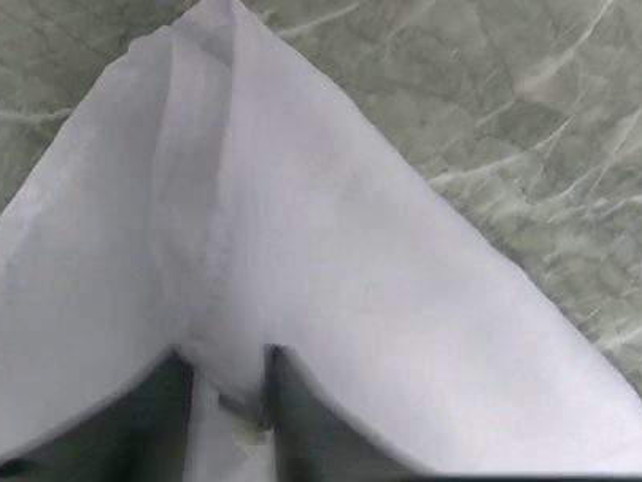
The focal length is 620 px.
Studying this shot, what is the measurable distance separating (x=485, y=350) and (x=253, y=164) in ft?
0.34

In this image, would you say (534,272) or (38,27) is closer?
(38,27)

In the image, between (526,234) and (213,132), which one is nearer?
(213,132)

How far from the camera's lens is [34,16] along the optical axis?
0.425 ft

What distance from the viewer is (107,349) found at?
0.517 ft

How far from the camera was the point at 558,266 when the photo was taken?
21.4cm

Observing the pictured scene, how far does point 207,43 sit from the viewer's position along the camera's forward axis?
0.14 m

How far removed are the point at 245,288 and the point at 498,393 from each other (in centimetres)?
10.6

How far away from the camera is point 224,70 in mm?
148

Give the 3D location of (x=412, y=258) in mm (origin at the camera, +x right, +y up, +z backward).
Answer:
(26, -5, -187)

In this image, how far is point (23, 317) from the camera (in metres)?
0.15

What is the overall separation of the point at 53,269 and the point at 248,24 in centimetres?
7.5

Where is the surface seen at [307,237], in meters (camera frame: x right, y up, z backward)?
(-0.004, 0.001, -0.171)

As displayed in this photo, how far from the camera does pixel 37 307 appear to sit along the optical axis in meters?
0.15

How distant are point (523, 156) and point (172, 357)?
4.74 inches

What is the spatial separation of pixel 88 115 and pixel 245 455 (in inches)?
4.39

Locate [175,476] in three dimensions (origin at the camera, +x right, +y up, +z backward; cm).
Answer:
(-3.0, -4.9, -12.4)

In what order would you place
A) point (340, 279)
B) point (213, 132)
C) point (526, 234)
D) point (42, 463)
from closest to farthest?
point (42, 463) < point (213, 132) < point (340, 279) < point (526, 234)

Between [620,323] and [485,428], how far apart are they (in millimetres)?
63

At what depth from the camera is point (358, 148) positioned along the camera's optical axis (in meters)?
0.17

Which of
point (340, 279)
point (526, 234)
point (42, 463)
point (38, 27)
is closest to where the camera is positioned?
point (42, 463)

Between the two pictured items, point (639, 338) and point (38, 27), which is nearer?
point (38, 27)

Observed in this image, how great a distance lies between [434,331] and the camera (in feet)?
0.66
